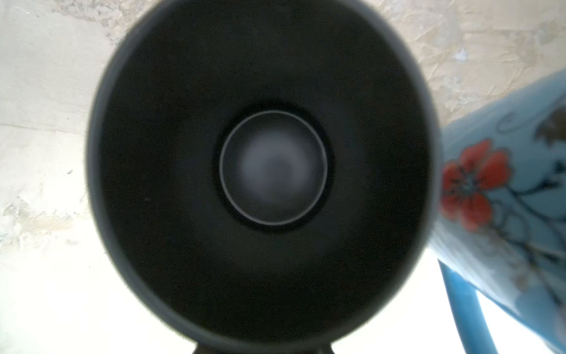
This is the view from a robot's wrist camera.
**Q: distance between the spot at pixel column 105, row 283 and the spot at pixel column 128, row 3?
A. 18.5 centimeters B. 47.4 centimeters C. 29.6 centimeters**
A.

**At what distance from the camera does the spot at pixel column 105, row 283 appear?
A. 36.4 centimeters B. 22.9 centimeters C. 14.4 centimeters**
C.

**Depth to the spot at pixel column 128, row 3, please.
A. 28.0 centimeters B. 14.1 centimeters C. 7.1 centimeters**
B.

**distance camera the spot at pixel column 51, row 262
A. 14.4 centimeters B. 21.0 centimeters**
A.

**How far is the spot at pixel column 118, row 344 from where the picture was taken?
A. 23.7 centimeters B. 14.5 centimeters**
B.

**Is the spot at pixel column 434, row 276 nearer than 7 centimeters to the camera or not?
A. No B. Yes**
A.

